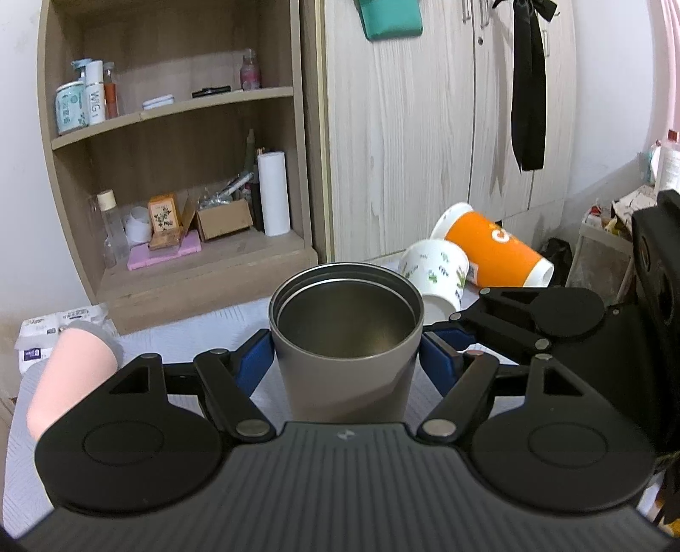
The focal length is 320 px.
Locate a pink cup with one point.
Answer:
(70,378)

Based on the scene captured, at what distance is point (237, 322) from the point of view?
0.297 metres

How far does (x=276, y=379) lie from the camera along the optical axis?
23.5 centimetres

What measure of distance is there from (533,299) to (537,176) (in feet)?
3.132

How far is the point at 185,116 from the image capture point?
64.9 centimetres

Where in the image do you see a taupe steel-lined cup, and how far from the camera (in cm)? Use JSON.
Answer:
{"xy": [347, 340], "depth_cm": 17.0}

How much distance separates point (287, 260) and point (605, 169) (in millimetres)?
1245

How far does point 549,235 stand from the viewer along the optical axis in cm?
109.7

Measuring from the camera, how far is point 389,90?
52.6 centimetres

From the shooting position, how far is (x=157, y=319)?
53.2 centimetres

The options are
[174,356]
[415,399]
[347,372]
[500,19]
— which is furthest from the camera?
[500,19]

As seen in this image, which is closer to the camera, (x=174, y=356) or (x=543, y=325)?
(x=543, y=325)

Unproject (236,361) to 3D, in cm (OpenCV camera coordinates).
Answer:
(-3.9, 3.6, 10.5)

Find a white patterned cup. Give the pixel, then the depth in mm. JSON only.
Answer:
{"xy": [438, 272], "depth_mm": 272}

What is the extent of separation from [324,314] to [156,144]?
733 millimetres

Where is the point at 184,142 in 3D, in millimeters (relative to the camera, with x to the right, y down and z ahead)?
(-402, -302, 677)

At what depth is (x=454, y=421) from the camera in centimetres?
6.1

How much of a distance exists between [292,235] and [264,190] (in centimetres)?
11.6

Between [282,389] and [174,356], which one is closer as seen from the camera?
[282,389]

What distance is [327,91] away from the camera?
18.89 inches

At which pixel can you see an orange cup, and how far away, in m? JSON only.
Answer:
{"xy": [493, 251], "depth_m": 0.310}
